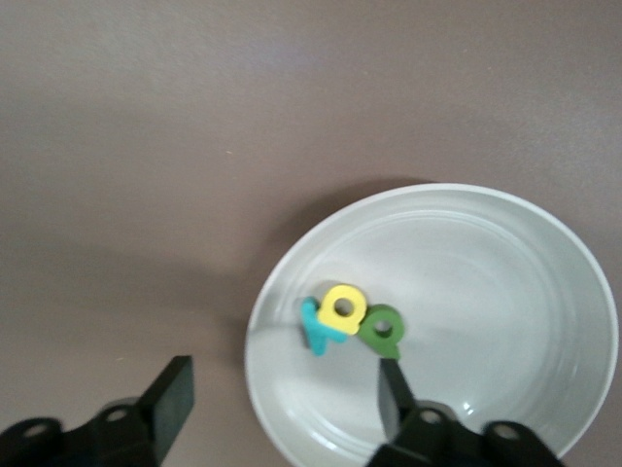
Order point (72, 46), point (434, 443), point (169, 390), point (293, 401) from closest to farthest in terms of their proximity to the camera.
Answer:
point (434, 443) < point (169, 390) < point (72, 46) < point (293, 401)

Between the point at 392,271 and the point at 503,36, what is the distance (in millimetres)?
132

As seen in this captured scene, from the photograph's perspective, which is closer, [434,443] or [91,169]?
[434,443]

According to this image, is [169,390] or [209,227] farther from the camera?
[209,227]

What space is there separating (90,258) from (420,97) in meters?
0.20

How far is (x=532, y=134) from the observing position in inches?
7.73

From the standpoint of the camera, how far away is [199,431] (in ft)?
0.81

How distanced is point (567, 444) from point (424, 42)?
9.26 inches

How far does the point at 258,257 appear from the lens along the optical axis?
216mm

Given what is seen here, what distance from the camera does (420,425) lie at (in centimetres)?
10.5

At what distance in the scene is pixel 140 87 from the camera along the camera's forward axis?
0.19m

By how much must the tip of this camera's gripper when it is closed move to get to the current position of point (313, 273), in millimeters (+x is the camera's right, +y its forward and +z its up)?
(11, 44, 38)

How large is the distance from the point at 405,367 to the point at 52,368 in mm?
222

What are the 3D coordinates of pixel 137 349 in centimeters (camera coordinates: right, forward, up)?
(-11.0, 23.3, -7.1)

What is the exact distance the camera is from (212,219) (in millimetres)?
211

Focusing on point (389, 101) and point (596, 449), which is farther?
point (596, 449)

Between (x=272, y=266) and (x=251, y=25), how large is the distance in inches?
4.97

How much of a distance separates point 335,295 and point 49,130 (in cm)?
17.9

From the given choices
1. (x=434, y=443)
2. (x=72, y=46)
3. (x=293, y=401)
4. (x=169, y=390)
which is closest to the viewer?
(x=434, y=443)

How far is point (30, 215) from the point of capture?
0.21m

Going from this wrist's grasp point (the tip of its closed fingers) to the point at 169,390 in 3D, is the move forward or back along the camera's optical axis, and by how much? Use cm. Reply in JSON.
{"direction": "back", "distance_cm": 3.6}

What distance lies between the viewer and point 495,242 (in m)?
0.20

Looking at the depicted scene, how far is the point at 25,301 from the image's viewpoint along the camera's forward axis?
226mm

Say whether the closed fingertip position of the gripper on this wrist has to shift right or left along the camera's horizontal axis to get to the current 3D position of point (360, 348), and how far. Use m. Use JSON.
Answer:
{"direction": "right", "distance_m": 0.039}

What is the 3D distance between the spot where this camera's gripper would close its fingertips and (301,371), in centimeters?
6.5

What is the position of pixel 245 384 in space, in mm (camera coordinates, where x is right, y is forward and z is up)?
(-43, 238, -95)

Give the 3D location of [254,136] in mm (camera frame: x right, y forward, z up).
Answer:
(-31, 199, 52)
